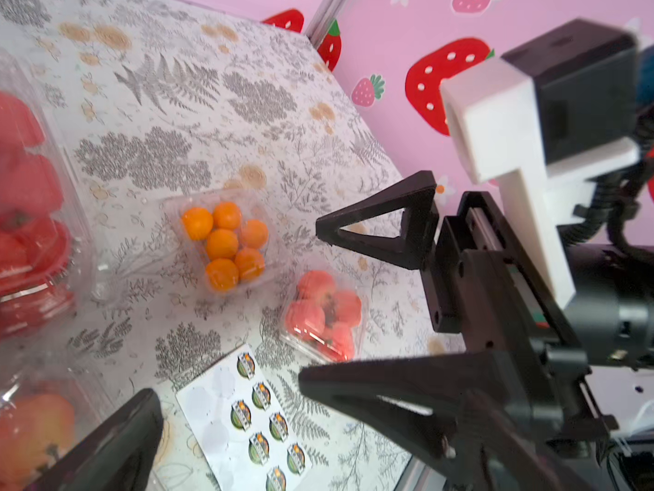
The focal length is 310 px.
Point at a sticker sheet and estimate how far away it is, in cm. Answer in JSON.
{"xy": [240, 424], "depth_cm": 26.2}
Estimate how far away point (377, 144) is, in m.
0.69
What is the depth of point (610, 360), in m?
0.14
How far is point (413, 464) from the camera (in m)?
0.34
